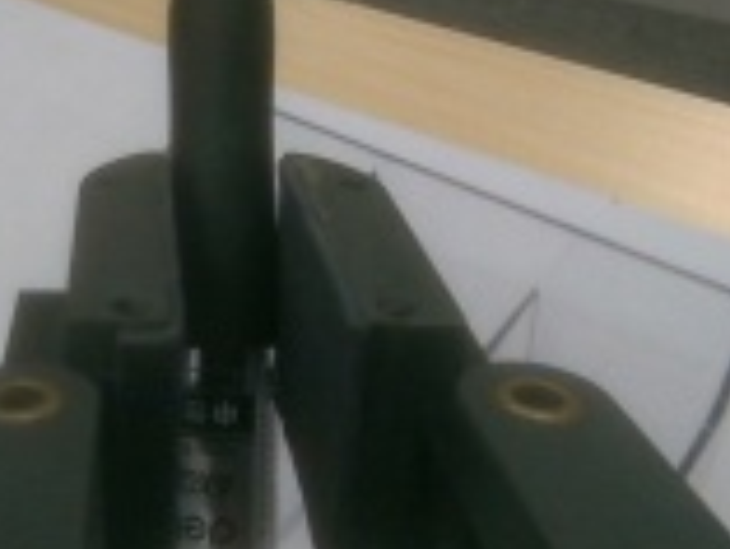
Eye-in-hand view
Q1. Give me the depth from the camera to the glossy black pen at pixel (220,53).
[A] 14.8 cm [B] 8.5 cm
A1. [B] 8.5 cm

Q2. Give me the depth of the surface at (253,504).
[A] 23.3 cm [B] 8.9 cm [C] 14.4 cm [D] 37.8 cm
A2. [B] 8.9 cm

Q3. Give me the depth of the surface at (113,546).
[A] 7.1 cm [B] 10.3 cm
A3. [A] 7.1 cm

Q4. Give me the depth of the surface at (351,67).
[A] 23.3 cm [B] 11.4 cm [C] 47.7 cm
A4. [C] 47.7 cm

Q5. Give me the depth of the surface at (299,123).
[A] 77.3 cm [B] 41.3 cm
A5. [B] 41.3 cm

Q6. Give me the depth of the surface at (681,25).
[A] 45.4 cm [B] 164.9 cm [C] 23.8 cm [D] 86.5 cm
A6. [B] 164.9 cm

